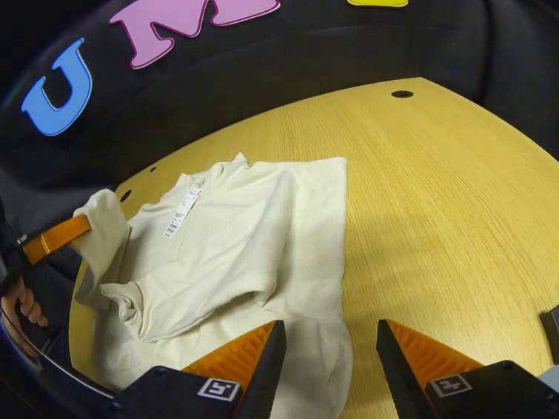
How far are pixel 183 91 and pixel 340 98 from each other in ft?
1.345

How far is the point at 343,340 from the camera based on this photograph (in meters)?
0.168

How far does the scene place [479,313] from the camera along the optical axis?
0.136 metres

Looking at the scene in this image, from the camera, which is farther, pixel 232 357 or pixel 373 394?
pixel 373 394

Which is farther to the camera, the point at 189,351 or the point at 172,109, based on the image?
the point at 172,109

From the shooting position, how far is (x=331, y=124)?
455mm

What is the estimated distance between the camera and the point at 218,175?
1.462ft

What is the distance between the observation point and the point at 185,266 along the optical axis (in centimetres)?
31.7

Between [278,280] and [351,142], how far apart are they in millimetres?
289

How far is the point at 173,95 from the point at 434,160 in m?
0.616

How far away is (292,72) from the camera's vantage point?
1.712ft

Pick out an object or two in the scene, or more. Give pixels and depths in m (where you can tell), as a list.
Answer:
- yellow wooden table (475, 212): 0.204 m
- raised sleeve (104, 238)
- cream-white garment (246, 233)
- white label (183, 212): 0.419 m

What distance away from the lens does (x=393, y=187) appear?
278 mm

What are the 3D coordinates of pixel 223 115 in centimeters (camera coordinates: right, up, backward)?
(-16.9, 30.3, -61.7)

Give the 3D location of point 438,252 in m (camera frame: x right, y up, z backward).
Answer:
(0.159, -0.048, -0.196)

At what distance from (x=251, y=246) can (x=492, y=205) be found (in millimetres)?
281

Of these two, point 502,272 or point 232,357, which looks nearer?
point 232,357

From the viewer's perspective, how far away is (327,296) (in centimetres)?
19.9
